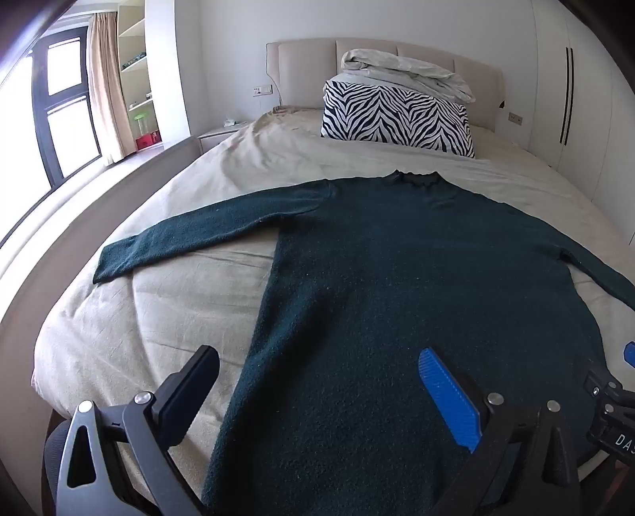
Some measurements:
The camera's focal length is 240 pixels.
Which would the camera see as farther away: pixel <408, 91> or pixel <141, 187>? Pixel <141, 187>, it's more distant.
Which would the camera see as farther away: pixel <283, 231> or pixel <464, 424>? Pixel <283, 231>, it's more distant.
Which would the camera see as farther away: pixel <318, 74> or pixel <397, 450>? Pixel <318, 74>, it's more distant.
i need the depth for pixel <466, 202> Its depth is about 39.2 cm.
